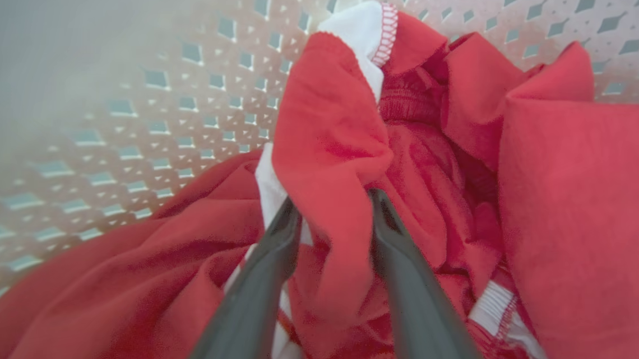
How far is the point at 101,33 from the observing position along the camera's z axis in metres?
0.07

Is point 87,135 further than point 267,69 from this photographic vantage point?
No

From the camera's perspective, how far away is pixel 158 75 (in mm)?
92

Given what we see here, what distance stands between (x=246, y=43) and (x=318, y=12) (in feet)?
0.11

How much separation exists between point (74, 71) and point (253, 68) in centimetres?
6.0

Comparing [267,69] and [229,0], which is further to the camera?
[267,69]

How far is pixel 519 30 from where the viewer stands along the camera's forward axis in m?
0.13

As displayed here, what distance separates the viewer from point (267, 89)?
0.429 feet

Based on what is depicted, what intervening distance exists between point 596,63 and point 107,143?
206 mm

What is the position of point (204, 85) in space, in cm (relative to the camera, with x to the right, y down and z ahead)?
(-4.4, -3.6, 10.7)

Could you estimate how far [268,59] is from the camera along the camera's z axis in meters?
0.12

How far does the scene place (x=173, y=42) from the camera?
3.41 inches

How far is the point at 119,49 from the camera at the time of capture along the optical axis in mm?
78

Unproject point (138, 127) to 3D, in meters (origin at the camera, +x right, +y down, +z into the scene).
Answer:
(-0.065, -0.019, 0.101)

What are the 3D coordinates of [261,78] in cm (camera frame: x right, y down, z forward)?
(-2.5, -4.5, 12.4)

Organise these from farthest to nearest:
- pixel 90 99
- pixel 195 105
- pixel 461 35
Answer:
pixel 461 35 > pixel 195 105 > pixel 90 99

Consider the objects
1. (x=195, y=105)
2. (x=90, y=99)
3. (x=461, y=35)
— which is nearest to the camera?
(x=90, y=99)

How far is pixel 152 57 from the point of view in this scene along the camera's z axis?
8.6cm

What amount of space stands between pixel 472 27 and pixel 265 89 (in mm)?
115

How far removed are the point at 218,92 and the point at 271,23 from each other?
34mm

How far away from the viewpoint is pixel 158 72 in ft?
0.30
